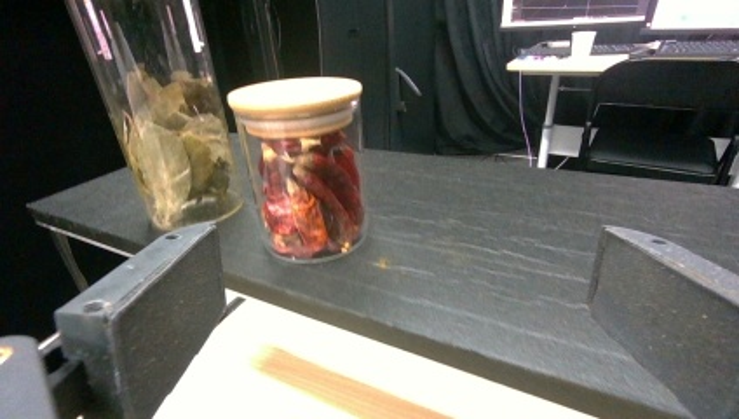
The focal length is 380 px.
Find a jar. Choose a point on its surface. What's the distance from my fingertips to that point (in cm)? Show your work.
Where the fingertips would meet: pixel (398, 231), depth ~ 11.2 cm
Jar: pixel (298, 117), depth ~ 17.1 cm
Forward = object depth - fingertip depth = 17.1 - 11.2 = 5.9 cm
Right of the fingertips ~ -4.0 cm
Down from the fingertips ~ -4.8 cm
Straight-line distance = sqrt(forward**2 + right**2 + down**2) = sqrt(5.9**2 + (-4.0)**2 + (-4.8)**2) = 8.6 cm
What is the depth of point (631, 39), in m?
1.542
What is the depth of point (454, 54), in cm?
211.3
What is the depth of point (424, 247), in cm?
21.4
